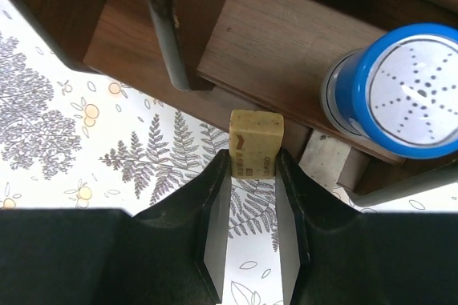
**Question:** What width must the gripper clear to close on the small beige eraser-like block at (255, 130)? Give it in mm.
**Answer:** 21 mm

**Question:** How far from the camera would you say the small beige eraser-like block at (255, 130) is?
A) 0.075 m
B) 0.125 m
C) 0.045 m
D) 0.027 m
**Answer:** B

